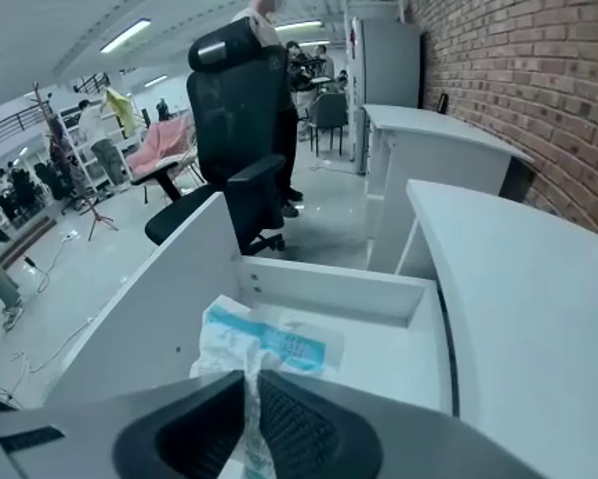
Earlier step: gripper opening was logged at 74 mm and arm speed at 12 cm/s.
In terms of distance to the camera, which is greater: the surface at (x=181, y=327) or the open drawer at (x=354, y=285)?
The open drawer at (x=354, y=285).
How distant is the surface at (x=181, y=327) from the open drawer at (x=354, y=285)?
Approx. 0.8 ft.
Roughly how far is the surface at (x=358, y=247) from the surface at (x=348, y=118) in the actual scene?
Approx. 7.7 ft.
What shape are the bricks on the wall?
Rectangular
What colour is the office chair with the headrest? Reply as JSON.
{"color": "black"}
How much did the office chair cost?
Can't tell from the photo.
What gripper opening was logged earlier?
The gripper opening was logged at 74 mm.
